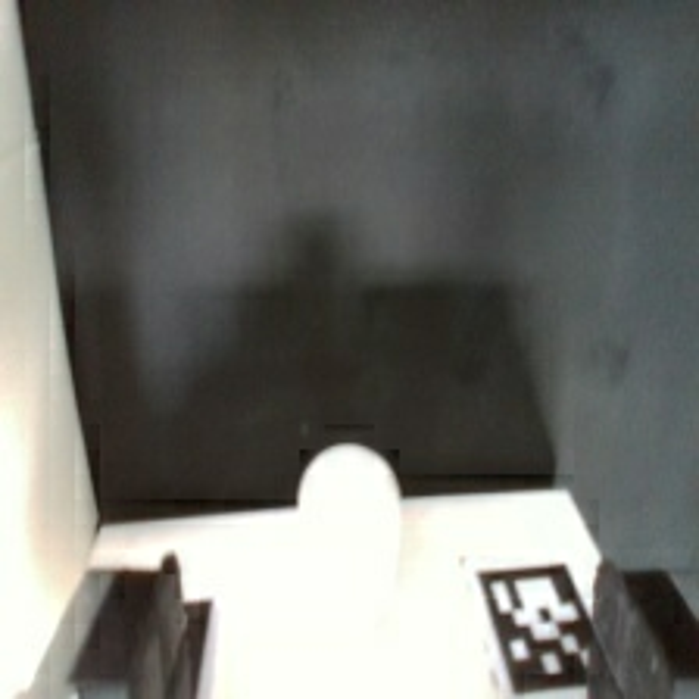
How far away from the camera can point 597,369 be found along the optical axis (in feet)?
0.39

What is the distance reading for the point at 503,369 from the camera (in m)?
0.12

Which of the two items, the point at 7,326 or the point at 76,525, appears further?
the point at 76,525

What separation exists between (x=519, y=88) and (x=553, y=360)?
38 mm

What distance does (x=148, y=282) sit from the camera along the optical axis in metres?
0.10

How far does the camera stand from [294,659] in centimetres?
9.8

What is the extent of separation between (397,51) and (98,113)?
0.06 metres

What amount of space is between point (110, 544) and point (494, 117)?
0.10 metres

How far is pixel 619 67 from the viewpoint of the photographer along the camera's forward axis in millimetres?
103

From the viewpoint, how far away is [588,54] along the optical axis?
101 millimetres

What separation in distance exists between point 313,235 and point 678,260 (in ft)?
0.28

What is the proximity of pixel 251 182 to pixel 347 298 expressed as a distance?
2.5 cm

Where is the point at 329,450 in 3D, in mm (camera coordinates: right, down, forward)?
(-6, 14, 116)

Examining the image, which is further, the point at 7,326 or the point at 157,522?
the point at 157,522

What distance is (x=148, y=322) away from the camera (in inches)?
4.17

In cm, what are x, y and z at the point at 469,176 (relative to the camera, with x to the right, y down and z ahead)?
(2.5, -2.0, 10.5)

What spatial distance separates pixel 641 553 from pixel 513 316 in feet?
0.19

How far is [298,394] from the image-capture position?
11.3 centimetres

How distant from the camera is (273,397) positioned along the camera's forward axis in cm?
11.3

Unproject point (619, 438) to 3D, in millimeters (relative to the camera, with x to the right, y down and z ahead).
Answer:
(66, 13, 124)
